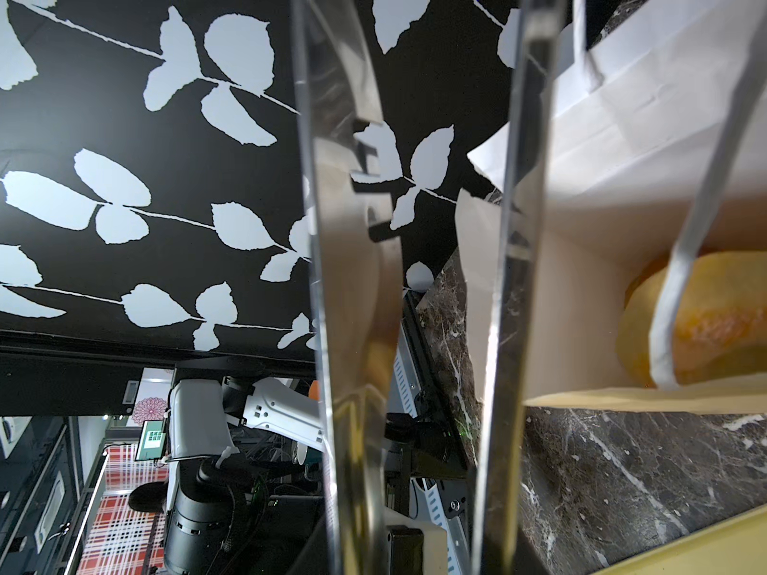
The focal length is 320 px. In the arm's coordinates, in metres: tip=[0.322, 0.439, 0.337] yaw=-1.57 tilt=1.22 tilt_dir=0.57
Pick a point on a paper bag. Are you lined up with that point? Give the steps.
Paper bag: at (634, 134)
Spot straight below the gripper: (748, 471)
Gap right in the picture ~ 0.059 m, ignoring height (the point only appears left of the landing spot because of the viewpoint)
Gap up in the picture ~ 0.132 m
Picture right, in the arm's axes = (cos(yaw), sin(yaw)) = (cos(-1.57), sin(-1.57)) = (0.001, -1.000)
Picture up, in the arm's axes = (-sin(yaw), cos(yaw)) = (1.000, 0.001)
Move = gap right * picture right + gap up * picture up = 0.059 * (0.001, -1.000) + 0.132 * (1.000, 0.001) = (0.132, -0.059) m
New position = tip + move = (0.322, 0.439) + (0.132, -0.059) = (0.454, 0.380) m
Length of the move = sqrt(0.132**2 + (-0.059)**2) = 0.145 m
Lined up (within 0.02 m)? 0.145 >= 0.02, so no
